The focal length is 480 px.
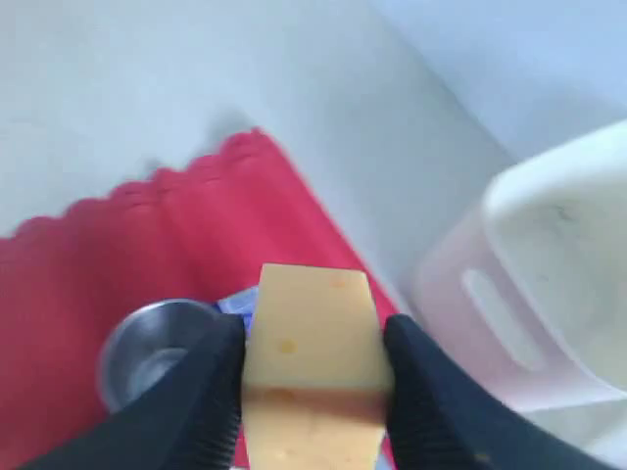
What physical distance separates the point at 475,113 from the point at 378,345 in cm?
53.1

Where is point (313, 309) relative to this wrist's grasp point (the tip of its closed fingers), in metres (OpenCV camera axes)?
(-0.001, -0.010, 0.001)

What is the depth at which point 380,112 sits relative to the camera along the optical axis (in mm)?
555

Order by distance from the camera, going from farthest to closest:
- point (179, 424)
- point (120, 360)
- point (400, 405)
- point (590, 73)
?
point (590, 73)
point (120, 360)
point (400, 405)
point (179, 424)

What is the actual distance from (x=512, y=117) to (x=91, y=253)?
0.458 meters

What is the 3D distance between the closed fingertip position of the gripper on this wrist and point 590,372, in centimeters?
24.9

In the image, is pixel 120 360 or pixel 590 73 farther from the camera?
pixel 590 73

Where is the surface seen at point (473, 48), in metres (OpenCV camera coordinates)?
(0.185, -0.192, 0.554)

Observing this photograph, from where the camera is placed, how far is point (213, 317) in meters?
0.319

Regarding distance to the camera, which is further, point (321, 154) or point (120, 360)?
point (321, 154)

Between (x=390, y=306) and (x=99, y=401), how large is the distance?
0.788 ft

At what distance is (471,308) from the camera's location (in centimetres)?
36.3

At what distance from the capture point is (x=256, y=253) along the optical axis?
426mm

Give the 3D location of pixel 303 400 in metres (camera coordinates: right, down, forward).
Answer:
(-0.002, 0.038, 0.101)

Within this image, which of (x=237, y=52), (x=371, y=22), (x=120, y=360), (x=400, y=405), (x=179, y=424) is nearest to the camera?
(x=179, y=424)

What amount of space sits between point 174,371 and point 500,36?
53.9 centimetres

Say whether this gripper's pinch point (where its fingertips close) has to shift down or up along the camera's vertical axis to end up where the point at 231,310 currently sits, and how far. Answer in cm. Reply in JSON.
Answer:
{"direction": "down", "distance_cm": 3.5}

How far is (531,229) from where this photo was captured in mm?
520

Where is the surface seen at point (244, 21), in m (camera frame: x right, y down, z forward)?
(-0.079, -0.231, 0.574)

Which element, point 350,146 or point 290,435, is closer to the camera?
point 290,435

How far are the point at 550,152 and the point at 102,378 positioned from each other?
0.355 m

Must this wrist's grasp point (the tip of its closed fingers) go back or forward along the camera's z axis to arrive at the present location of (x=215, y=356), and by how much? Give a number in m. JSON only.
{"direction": "back", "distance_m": 0.027}

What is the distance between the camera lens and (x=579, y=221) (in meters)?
0.526

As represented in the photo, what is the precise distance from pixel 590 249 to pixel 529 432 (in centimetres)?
52.2

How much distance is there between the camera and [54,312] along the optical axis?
36.5 centimetres

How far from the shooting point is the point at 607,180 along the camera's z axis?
1.580 ft

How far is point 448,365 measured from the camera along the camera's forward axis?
0.091 meters
